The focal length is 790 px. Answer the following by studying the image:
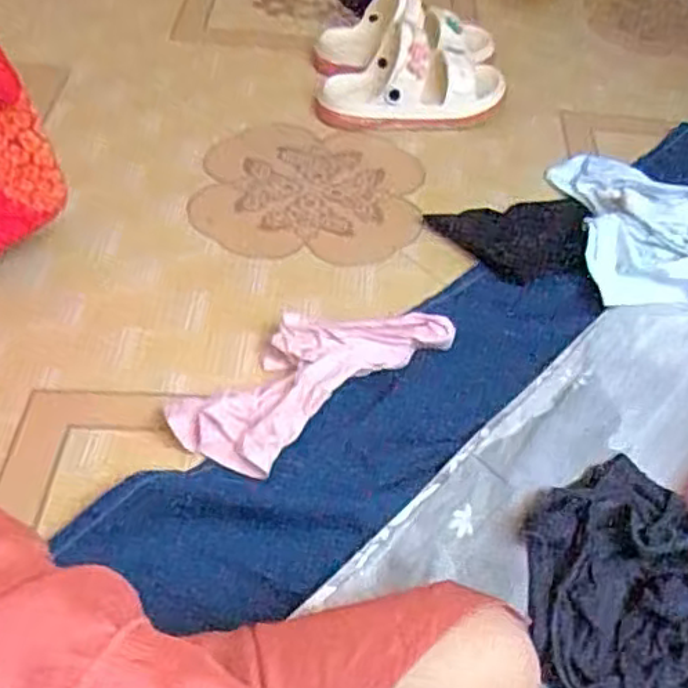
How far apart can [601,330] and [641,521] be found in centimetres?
26.1

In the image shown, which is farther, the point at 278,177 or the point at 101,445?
the point at 278,177

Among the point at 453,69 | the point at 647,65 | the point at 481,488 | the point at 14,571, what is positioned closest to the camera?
the point at 14,571

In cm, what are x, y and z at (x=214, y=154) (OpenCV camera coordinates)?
(-16.4, -25.1, 114.2)

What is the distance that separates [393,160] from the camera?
3.638 feet

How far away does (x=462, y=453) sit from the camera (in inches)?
28.54

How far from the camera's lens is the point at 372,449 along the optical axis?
74.2 centimetres

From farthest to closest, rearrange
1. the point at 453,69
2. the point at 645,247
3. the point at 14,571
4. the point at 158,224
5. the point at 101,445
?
the point at 453,69
the point at 158,224
the point at 645,247
the point at 101,445
the point at 14,571

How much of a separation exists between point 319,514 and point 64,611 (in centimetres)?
38.1

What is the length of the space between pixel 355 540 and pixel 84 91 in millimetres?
943

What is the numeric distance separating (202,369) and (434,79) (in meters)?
0.581

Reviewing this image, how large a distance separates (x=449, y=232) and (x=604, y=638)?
563mm

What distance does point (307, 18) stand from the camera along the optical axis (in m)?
1.457

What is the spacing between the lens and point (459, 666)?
46.3cm

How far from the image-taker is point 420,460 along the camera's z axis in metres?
0.730

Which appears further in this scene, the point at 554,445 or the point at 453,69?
the point at 453,69

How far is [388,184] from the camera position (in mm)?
1072

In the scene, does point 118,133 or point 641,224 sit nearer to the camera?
point 641,224

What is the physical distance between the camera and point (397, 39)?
3.914 ft

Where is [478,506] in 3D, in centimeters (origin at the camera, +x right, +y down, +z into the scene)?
(12.0, 14.5, 68.1)

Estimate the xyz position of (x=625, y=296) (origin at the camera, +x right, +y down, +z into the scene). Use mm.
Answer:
(329, -57, 887)

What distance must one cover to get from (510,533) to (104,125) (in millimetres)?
890

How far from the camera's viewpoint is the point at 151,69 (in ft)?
4.543
